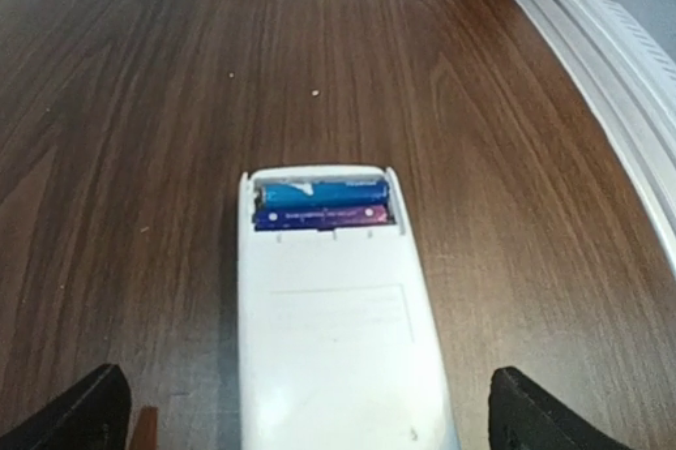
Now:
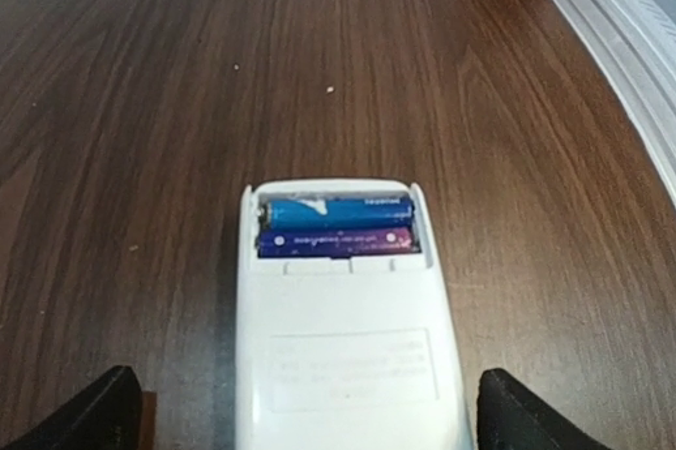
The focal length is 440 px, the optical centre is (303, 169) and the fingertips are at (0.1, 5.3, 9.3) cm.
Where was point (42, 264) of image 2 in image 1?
[61, 245]
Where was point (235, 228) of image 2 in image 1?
[234, 209]
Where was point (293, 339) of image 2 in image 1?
[287, 295]
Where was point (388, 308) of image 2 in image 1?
[367, 268]
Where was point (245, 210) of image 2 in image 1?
[243, 192]
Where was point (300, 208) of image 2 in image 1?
[290, 190]
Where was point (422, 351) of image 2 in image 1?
[398, 303]
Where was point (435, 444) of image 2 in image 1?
[413, 379]
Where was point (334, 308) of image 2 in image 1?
[321, 269]
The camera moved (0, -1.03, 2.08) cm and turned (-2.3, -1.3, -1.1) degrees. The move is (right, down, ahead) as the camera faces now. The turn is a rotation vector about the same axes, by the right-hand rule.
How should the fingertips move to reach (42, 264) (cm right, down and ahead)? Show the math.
In image 1: (61, 245)
Lens distortion: too large to triangulate
Depth by eye: about 12.3 cm
Right of the camera: about -8.4 cm
Down from the camera: about 3.0 cm
From the fingertips = (right, down, depth) - fingertips = (-8.4, 3.0, 12.3) - (0.1, 5.3, 9.3) = (-8.5, -2.3, 3.0) cm
Would closing now pinch that exact spot? no
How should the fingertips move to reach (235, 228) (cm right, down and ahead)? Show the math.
In image 1: (234, 209)
Lens distortion: small
Without the rotation = (234, 209) rotated by (2.3, 1.3, 1.1) degrees = (244, 190)
Disparity in y = 190 - 228 = -38 px
Pixels from centre = 190 - 169 = 21 px
Depth = (focal length * move down - pixels from centre * move ahead) / disparity = (440 * (-1.03) - 21 * 2.08) / (-38) = (-453.2 - 43.68) / (-38) = -496.88 / (-38) = 13.1 cm
Right of the camera = (x - centre x) * depth / focal length = (235 - 303) * 13.1 / 440 = -2.0 cm
Down from the camera = (y - centre y) * depth / focal length = (228 - 169) * 13.1 / 440 = 1.8 cm
From the fingertips = (right, down, depth) - fingertips = (-2.0, 1.8, 13.1) - (0.1, 5.3, 9.3) = (-2.1, -3.5, 3.8) cm
Would closing now pinch that exact spot? no
